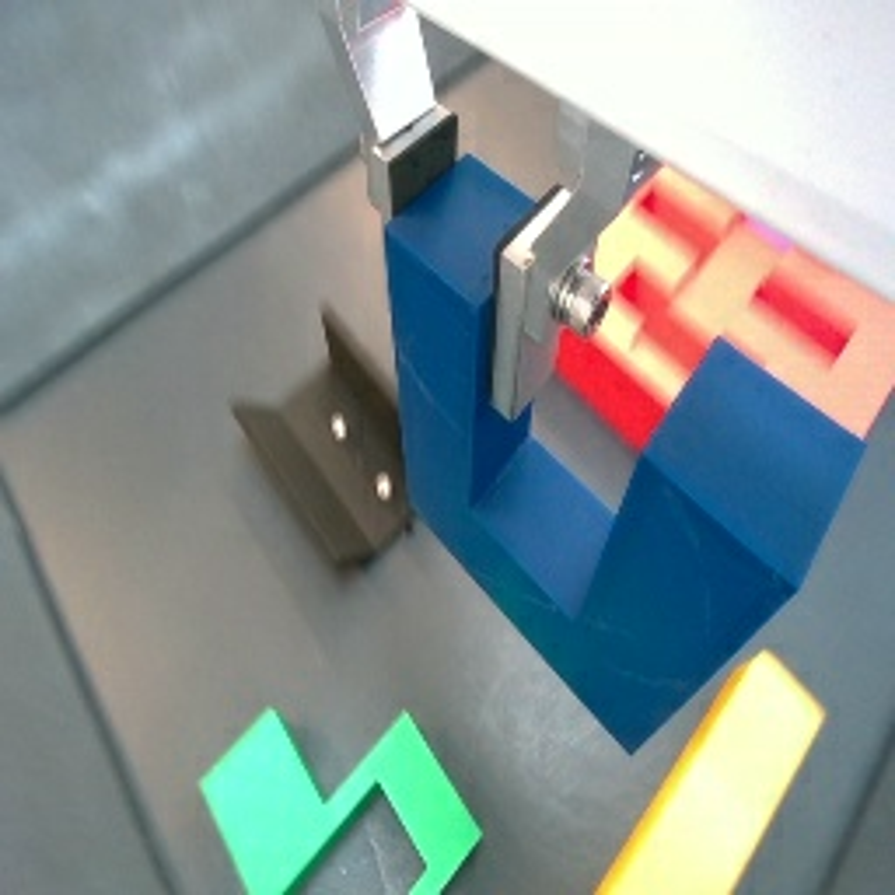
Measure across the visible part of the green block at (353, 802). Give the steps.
Physical size ≈ 13.0 cm
Edges: (208, 802), (459, 802)
Apparent size = 459 − 208 = 251 px
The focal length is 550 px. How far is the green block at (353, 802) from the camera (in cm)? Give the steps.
Depth = focal length × physical size / apparent size = 550 × 13.0 / 251 = 28.5 cm
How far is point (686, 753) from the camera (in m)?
0.298
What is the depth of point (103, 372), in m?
0.432
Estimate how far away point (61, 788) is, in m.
0.286
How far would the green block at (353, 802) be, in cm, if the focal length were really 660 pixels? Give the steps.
Depth = focal length × physical size / apparent size = 660 × 13.0 / 251 = 34.2 cm
